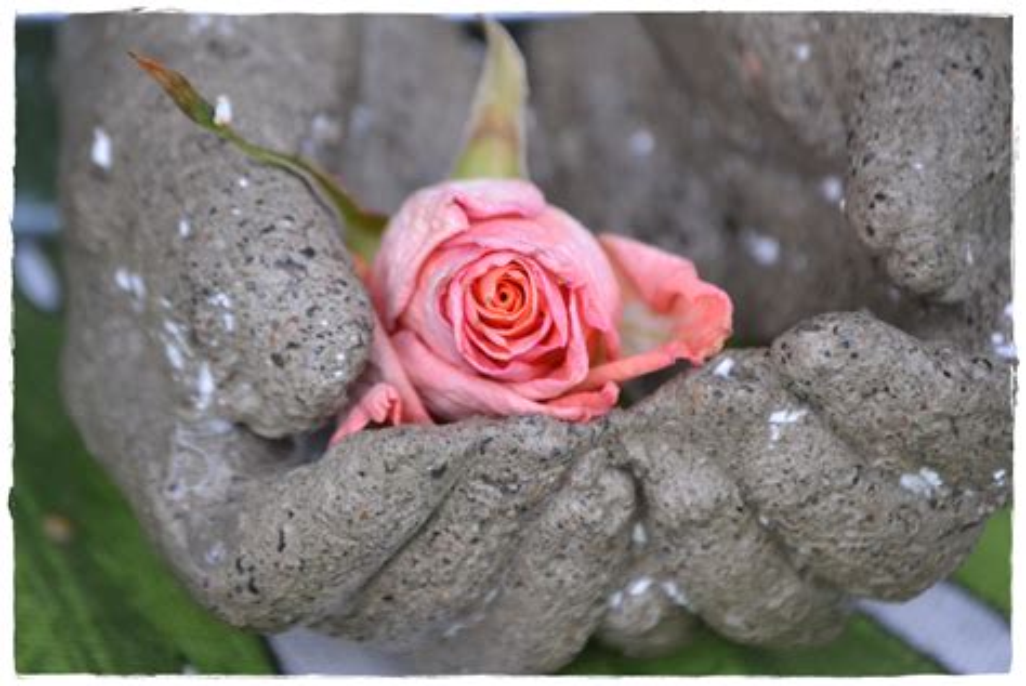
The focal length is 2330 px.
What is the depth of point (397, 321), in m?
0.36
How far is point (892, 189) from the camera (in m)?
0.35
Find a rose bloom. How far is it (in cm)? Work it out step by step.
Location: (518, 310)
Edge pixels: (375, 314), (730, 301)
Apparent size = √((730 − 375)² + (314 − 301)²) = 355 px
Physical size ≈ 5.4 cm
Depth = focal length × physical size / apparent size = 2330 × 5.4 / 355 = 35.4 cm
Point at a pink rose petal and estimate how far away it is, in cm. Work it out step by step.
Location: (488, 392)
Edge pixels: (399, 358), (602, 414)
Apparent size = √((602 − 399)² + (414 − 358)²) = 211 px
Physical size ≈ 3.2 cm
Depth = focal length × physical size / apparent size = 2330 × 3.2 / 211 = 35.3 cm
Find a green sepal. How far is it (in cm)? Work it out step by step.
Location: (291, 163)
Edge pixels: (128, 53), (379, 236)
Apparent size = √((379 − 128)² + (236 − 53)²) = 311 px
Physical size ≈ 5.0 cm
Depth = focal length × physical size / apparent size = 2330 × 5.0 / 311 = 37.5 cm
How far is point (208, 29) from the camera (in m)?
0.39
